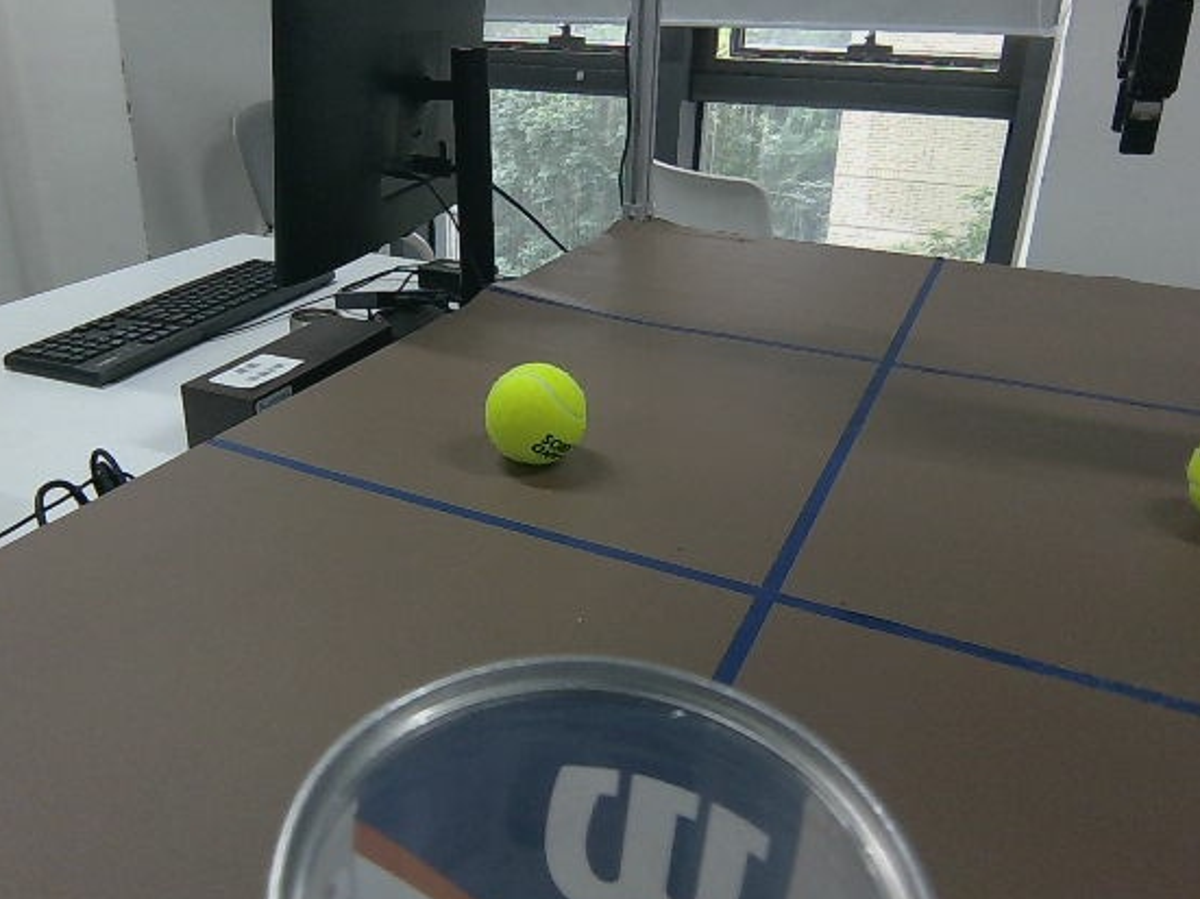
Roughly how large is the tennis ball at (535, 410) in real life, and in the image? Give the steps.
Actual size ≈ 6.5 cm
Opposite edges: (535, 364), (535, 462)
Size in the image = 462 - 364 = 98 px
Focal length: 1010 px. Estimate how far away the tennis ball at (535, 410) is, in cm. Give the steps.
Distance = focal length * actual size / size in the image = 1010 * 6.5 / 98 = 67.0 cm
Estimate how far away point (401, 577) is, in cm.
55.7
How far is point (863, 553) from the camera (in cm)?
58.7
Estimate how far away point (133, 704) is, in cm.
46.0
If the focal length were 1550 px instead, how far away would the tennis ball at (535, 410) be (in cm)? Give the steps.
Distance = focal length * actual size / size in the image = 1550 * 6.5 / 98 = 102.8 cm
